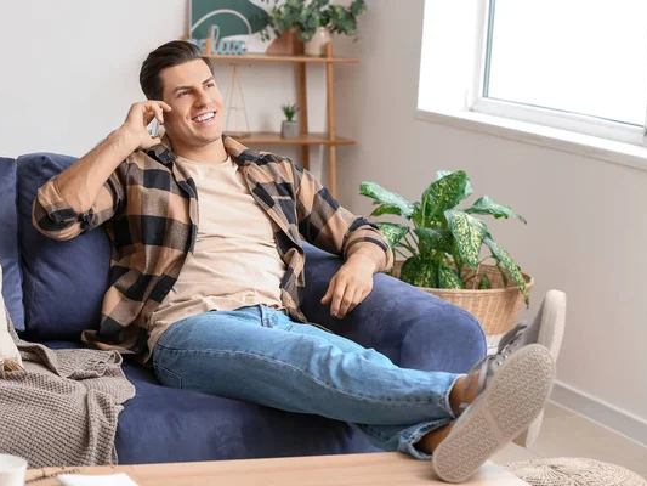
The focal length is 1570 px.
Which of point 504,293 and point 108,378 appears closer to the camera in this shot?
point 108,378

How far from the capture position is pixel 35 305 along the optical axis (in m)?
3.63

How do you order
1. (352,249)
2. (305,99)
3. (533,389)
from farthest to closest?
1. (305,99)
2. (352,249)
3. (533,389)

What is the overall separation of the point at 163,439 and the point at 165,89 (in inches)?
44.6

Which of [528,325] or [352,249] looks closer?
[528,325]

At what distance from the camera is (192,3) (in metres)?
6.81

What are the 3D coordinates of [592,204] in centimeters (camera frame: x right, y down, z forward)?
(84, -12, 488)

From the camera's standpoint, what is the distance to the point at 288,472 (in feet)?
8.26

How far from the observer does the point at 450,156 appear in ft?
19.7

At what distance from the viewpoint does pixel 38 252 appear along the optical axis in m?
3.64

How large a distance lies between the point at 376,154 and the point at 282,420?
3.76m

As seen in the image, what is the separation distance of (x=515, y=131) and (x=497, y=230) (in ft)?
1.29

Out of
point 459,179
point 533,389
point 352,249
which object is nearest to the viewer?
point 533,389

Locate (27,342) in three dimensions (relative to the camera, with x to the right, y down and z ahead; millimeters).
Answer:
(-665, 222, 3517)

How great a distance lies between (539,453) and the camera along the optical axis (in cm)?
441

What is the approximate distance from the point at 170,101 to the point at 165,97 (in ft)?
0.07

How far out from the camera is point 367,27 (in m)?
6.86

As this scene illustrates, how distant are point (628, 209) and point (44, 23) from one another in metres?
2.91

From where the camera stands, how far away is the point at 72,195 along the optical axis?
134 inches

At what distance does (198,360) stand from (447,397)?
27.8 inches

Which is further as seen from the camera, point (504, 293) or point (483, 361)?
point (504, 293)

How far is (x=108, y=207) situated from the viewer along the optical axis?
355cm

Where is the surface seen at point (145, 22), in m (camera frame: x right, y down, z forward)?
(-0.77, -0.95, 6.77)
